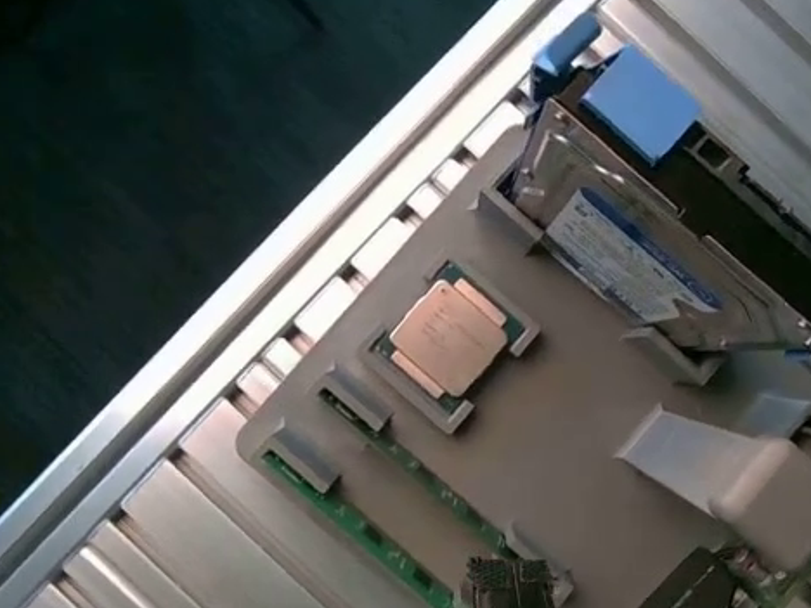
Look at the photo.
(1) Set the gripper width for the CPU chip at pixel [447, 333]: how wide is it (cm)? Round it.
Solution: 5 cm wide.
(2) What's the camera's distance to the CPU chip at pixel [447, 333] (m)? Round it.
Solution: That's 0.31 m.
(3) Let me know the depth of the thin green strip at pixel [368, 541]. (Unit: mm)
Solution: The depth is 297 mm.
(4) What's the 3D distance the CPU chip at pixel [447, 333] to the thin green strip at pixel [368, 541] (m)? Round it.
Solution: Roughly 0.10 m in a straight line.
